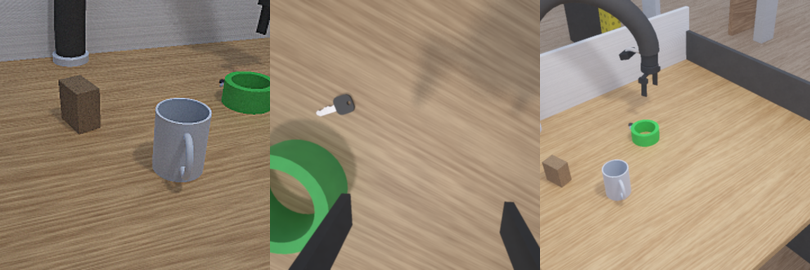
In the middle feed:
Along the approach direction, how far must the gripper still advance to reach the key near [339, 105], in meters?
0.113 meters
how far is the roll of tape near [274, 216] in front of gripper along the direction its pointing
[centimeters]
9.3 centimeters
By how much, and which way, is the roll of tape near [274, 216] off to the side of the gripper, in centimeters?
16.5 centimeters left
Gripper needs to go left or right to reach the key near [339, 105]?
left
